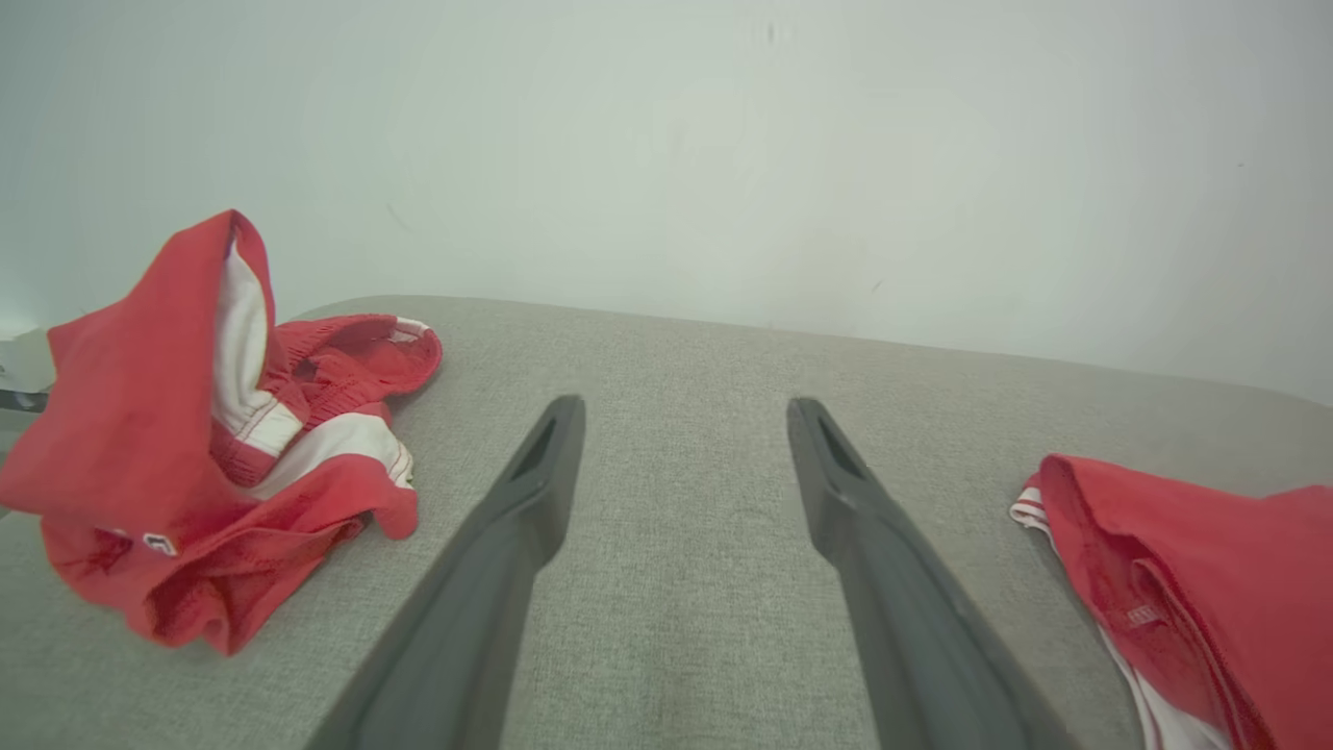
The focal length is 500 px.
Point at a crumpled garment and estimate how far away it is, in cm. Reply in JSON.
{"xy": [135, 418], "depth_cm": 16.1}
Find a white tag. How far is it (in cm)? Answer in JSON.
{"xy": [158, 542], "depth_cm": 16.4}
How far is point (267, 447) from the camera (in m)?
0.20
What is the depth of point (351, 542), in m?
0.22
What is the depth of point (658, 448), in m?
0.28
